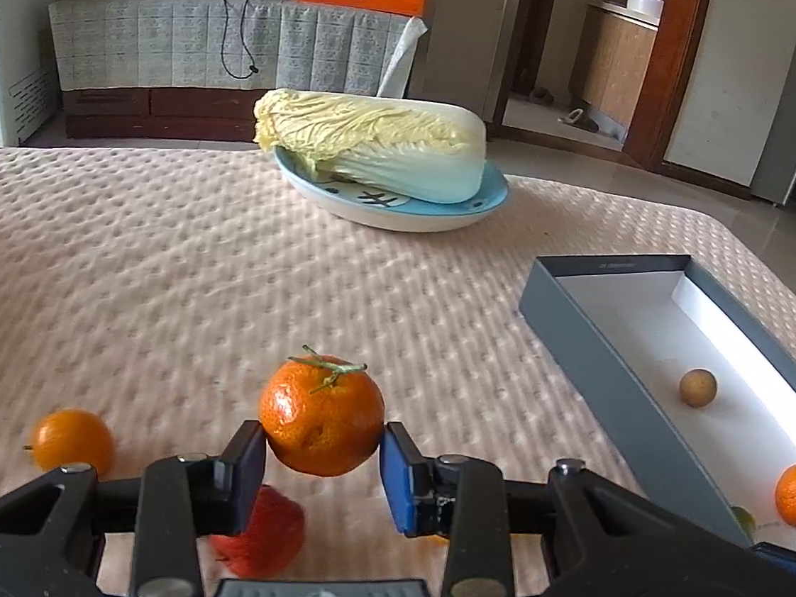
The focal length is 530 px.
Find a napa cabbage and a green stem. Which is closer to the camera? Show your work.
Napa cabbage: at (375, 143), depth ~ 39.7 cm
Green stem: at (331, 367), depth ~ 14.9 cm
Depths: 14.9 < 39.7
Closer: green stem
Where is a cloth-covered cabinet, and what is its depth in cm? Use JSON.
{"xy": [226, 44], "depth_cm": 148.9}
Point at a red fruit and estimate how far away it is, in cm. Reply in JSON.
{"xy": [265, 537], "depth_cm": 16.9}
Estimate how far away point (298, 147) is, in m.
0.417
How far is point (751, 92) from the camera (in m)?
1.956
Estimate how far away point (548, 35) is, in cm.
289.5
